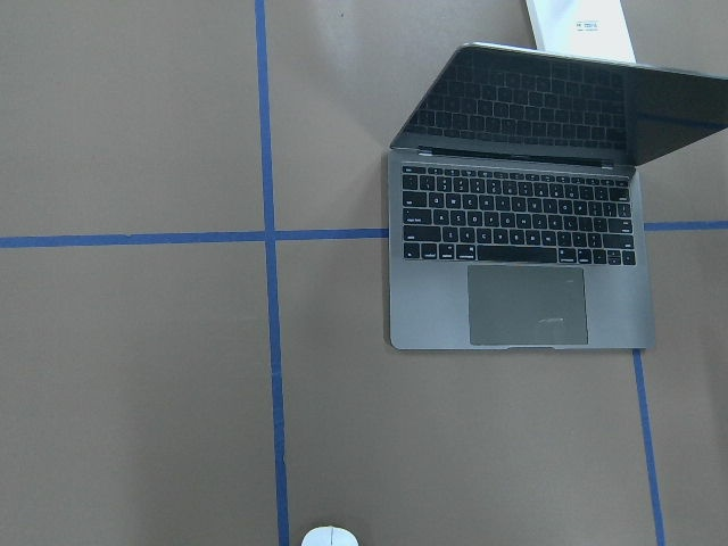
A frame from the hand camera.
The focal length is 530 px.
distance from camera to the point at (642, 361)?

I'd say 59.4 centimeters.

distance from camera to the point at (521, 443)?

I'd say 55.1 centimeters.

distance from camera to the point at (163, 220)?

I'd say 51.5 centimeters.

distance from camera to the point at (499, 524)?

I'd say 53.4 centimeters.

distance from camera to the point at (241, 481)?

I'd say 49.3 centimeters.

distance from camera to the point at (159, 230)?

I'd say 51.3 centimeters.

